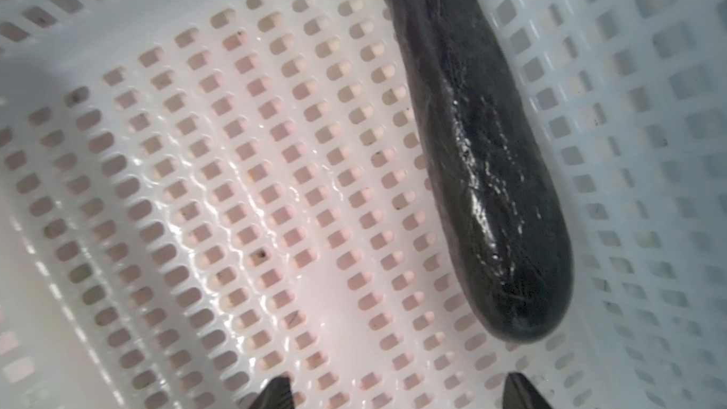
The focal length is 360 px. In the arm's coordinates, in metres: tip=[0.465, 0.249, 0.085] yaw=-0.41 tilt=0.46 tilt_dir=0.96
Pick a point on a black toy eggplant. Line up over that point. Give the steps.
Black toy eggplant: pixel (469, 143)
Spot straight below the gripper: (373, 307)
Error right in the image ≈ 0.031 m
Error up in the image ≈ 0.065 m
Image right, in the arm's axes = (cos(yaw), sin(yaw)) = (cos(-0.41), sin(-0.41)) = (0.917, -0.399)
Image up, in the arm's axes = (-sin(yaw), cos(yaw)) = (0.399, 0.917)
Move = error right × image right + error up × image up = 0.031 × (0.917, -0.399) + 0.065 × (0.399, 0.917) = (0.054, 0.047) m
Target = tip + move = (0.465, 0.249) + (0.054, 0.047) = (0.519, 0.296) m
Distance to move = √(0.054² + 0.047²) = 0.072 m
Lined up already (within 0.02 m)? 0.072 ≥ 0.02, so no
